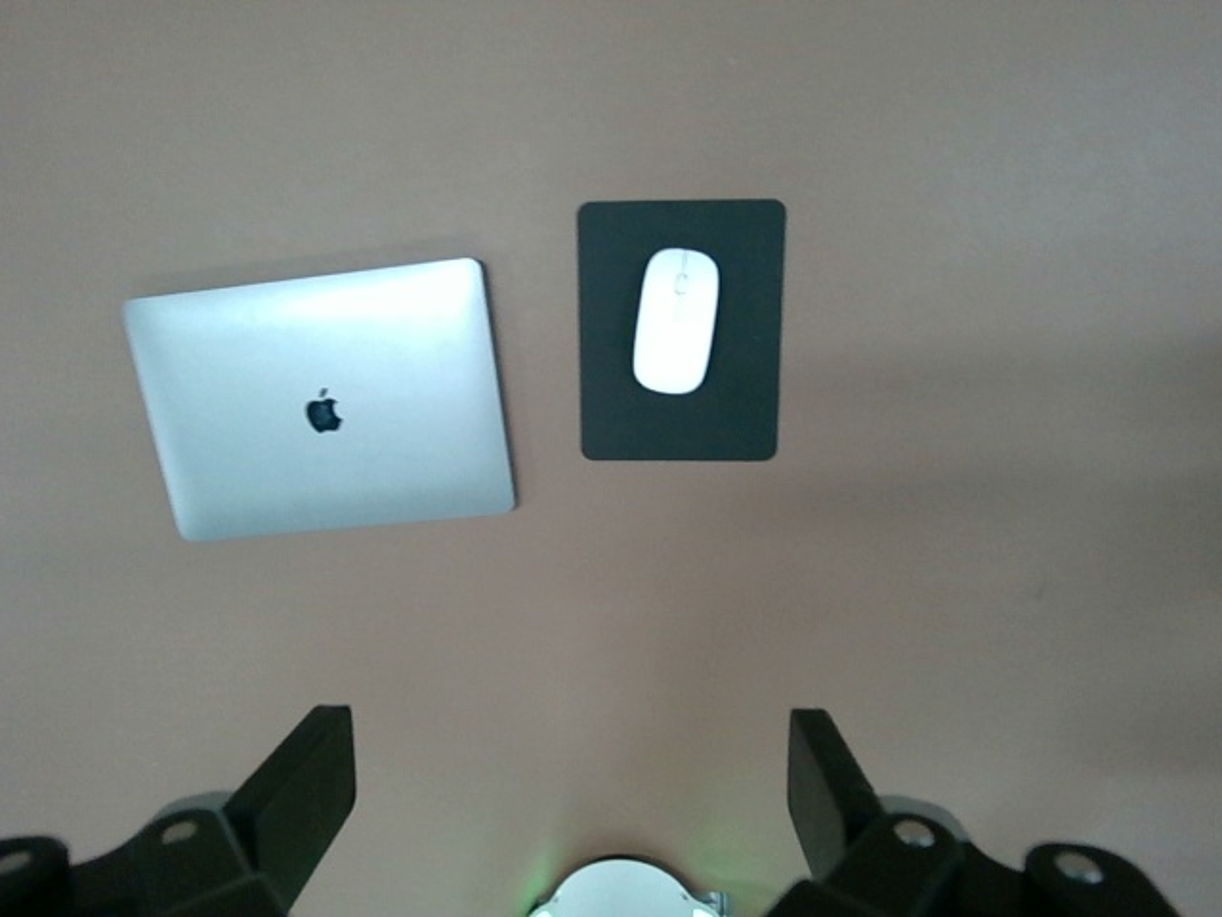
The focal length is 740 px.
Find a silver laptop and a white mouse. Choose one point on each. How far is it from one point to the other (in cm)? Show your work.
Silver laptop: pixel (316, 402), depth ≈ 62.0 cm
White mouse: pixel (676, 316), depth ≈ 57.4 cm
Difference in the image plane ≈ 30.6 cm
Depth difference = 62.0 - 57.4 = 4.6 cm
Distance = √(difference in the image plane² + depth difference²) = √(30.6² + 4.6²) = 30.9 cm
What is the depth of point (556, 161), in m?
0.577
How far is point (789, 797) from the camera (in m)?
0.153
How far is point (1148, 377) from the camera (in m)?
0.595
